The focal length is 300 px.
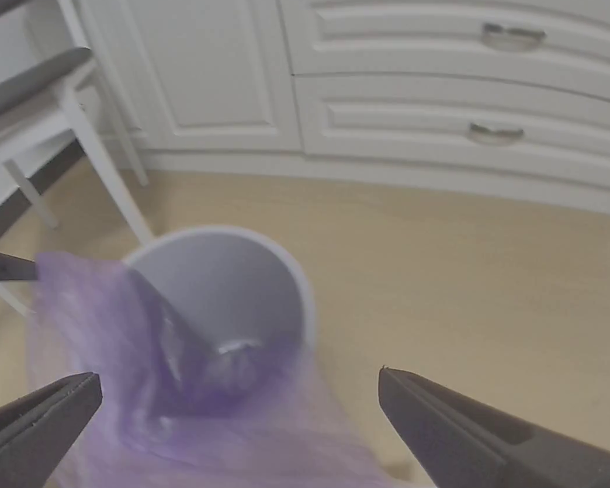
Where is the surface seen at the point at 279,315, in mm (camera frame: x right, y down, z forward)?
(-27, 81, 341)

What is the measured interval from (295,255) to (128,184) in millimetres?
624

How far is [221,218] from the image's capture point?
2.273 feet

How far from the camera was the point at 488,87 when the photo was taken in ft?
1.561

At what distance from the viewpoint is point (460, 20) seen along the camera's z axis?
0.406 meters

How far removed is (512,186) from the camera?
620 mm

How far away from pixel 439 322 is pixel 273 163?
517mm

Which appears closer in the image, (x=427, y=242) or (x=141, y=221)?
(x=141, y=221)

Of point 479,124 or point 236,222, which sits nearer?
point 479,124

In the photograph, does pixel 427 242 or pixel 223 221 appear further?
pixel 223 221

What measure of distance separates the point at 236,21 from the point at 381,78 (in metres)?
0.292

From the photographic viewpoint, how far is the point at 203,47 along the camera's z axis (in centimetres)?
53.2

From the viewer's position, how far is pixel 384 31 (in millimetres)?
451

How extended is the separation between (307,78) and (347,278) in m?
0.387

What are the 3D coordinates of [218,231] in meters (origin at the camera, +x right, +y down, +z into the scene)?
(-0.090, -0.013, 0.311)

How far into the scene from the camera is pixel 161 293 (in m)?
0.335

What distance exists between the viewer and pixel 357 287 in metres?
0.536

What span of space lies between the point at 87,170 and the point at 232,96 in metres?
0.753

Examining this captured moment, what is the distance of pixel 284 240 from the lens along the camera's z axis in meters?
0.630

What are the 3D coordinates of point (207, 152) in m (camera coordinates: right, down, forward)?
(-0.258, -0.250, 0.770)

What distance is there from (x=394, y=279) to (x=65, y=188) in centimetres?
112.2
